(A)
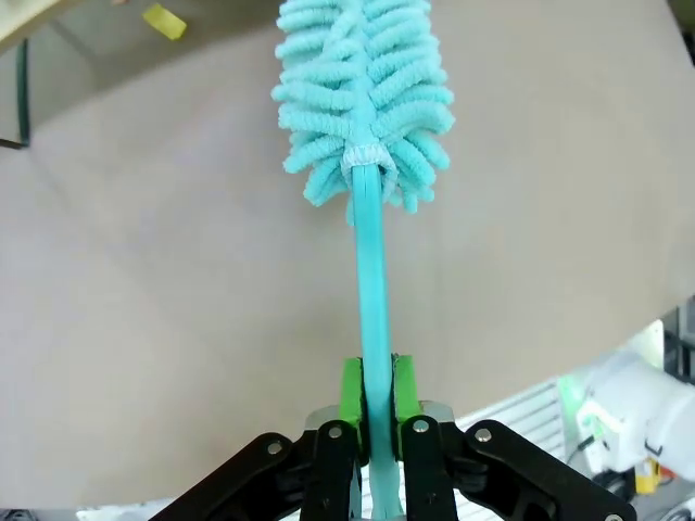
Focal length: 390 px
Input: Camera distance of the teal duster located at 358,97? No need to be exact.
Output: approx. 0.12 m
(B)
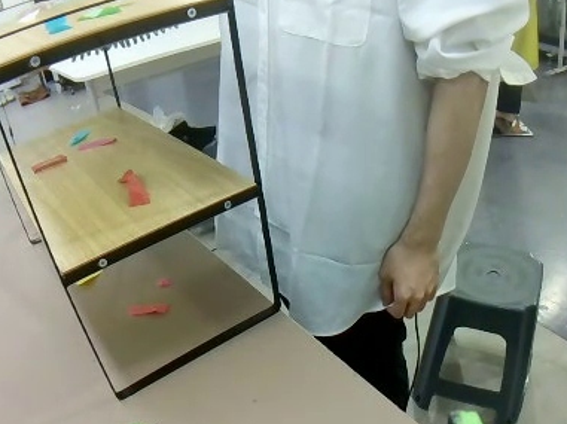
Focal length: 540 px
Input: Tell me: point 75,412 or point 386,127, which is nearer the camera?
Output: point 75,412
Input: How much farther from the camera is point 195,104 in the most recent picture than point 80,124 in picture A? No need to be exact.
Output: 3.21 m
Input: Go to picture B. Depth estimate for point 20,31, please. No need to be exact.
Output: approx. 0.42 m
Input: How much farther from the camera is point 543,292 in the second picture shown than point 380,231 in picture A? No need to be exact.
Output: 1.68 m
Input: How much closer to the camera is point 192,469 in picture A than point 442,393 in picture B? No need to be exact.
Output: 1.11 m
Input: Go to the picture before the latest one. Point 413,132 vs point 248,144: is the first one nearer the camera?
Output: yes
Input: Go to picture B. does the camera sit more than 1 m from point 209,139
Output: yes
